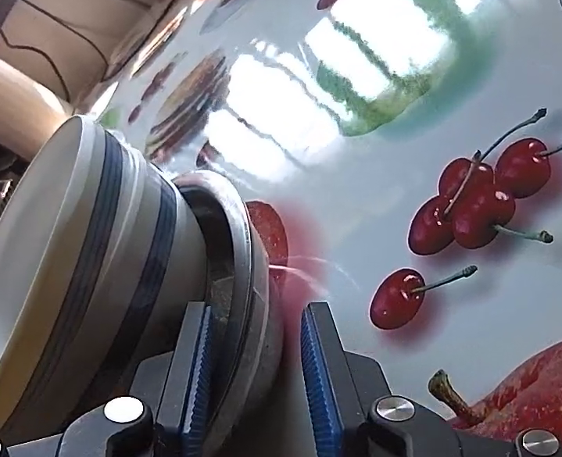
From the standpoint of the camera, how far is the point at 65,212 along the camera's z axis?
101mm

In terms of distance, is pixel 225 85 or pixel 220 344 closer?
pixel 220 344

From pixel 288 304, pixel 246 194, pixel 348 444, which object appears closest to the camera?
pixel 348 444

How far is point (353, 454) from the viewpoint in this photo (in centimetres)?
7.6

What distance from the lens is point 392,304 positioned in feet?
0.446

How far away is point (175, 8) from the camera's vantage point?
1.755 ft

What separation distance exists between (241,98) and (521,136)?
0.588ft

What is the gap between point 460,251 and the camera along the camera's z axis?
0.126 meters

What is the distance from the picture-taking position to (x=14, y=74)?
572 mm

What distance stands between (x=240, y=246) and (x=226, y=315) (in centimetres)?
2.0

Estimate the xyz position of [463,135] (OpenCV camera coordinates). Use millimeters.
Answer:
(58, -29, 143)

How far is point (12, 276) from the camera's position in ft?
0.559

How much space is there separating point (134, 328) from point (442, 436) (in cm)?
7.5

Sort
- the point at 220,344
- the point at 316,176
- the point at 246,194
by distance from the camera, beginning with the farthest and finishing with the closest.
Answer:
1. the point at 246,194
2. the point at 316,176
3. the point at 220,344

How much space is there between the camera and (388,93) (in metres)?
0.178

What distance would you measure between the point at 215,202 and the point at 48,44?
78.3cm

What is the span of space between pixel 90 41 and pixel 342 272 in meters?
0.771

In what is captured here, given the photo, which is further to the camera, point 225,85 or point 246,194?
point 225,85

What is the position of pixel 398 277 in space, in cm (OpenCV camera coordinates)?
(3.5, 1.5, 13.8)

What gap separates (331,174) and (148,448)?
5.05 inches

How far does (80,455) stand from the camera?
0.068 m

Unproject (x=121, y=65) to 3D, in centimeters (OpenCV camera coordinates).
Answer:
(-21.7, -22.2, 60.4)

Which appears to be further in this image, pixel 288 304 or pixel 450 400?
pixel 288 304
